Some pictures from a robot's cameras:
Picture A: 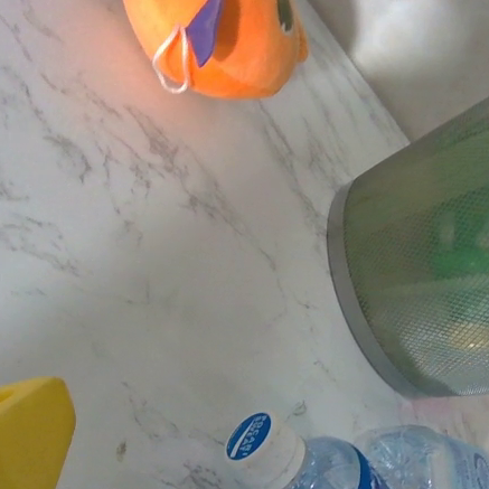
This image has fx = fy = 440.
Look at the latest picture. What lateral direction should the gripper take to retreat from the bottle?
left

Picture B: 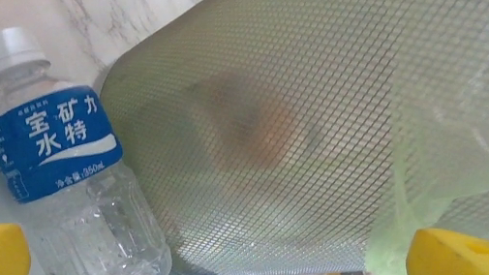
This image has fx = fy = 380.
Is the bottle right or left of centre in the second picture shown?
left

